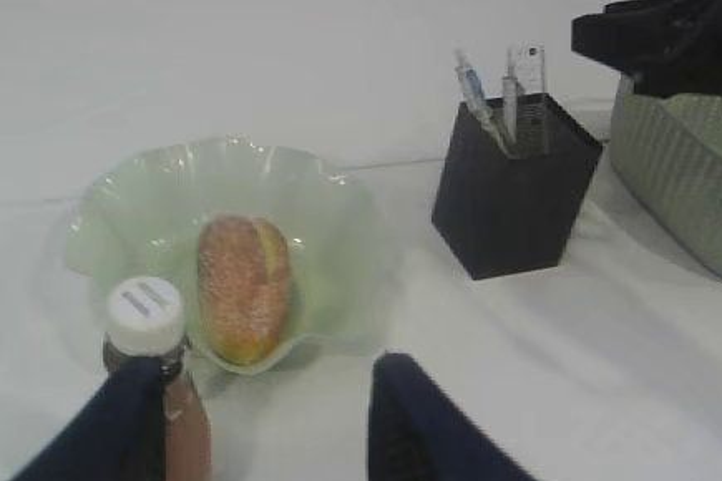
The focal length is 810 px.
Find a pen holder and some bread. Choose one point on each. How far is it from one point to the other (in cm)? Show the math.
Pen holder: pixel (508, 204), depth: about 55.3 cm
Bread: pixel (243, 254), depth: about 50.8 cm
Gap in the image plane: about 18.1 cm
Depth gap = 55.3 - 50.8 = 4.5 cm
Total distance = sqrt(gap in the image plane^2 + depth gap^2) = sqrt(18.1^2 + 4.5^2) = 18.7 cm
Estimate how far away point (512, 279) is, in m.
0.597
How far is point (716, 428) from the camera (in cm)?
50.1
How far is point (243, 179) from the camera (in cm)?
62.0
